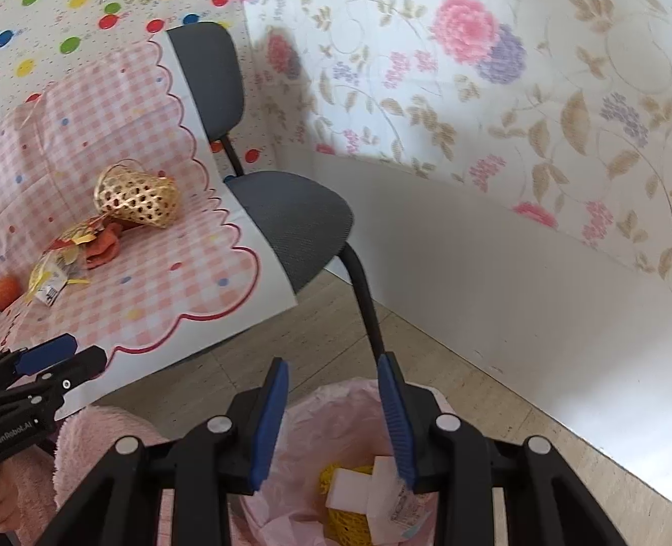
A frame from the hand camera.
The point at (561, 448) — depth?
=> approx. 46.8 cm
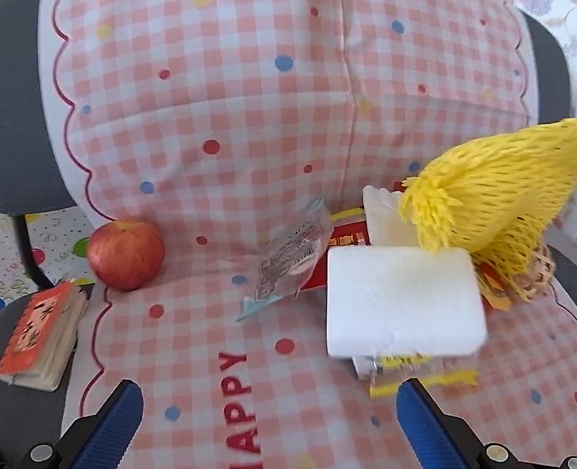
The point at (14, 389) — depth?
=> approx. 19.2 cm
